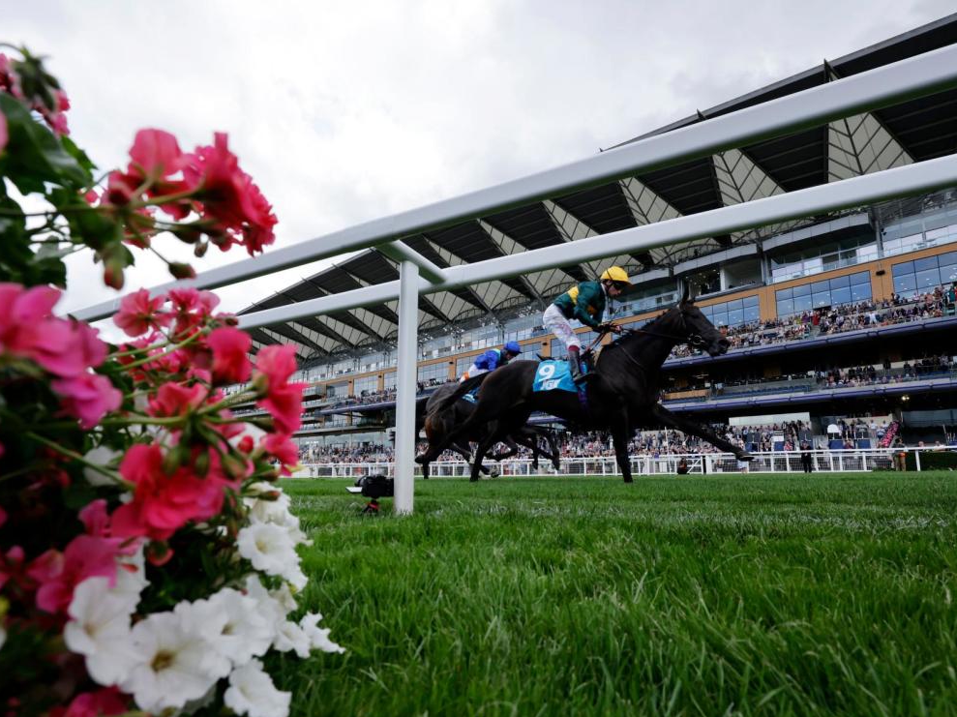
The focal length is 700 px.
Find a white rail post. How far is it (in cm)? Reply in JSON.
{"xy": [406, 388], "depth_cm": 307.9}
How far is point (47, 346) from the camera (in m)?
1.014
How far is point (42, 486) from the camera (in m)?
1.131
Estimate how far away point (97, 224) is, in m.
1.135
